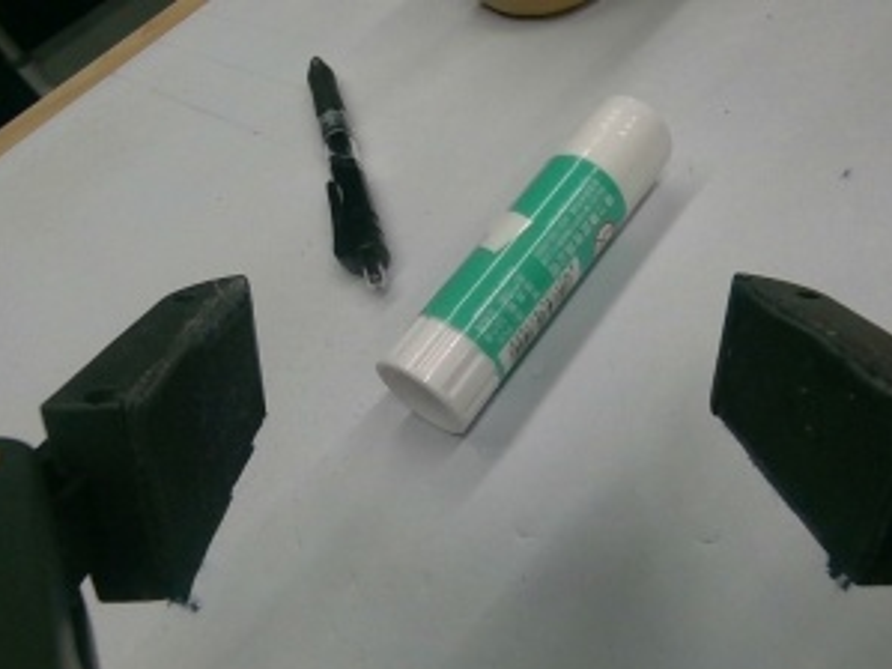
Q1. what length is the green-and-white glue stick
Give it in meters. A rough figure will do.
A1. Best guess, 0.10 meters.

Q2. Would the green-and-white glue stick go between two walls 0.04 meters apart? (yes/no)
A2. yes

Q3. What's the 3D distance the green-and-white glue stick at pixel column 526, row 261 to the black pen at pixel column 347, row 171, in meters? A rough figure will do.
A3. My estimate is 0.09 meters.

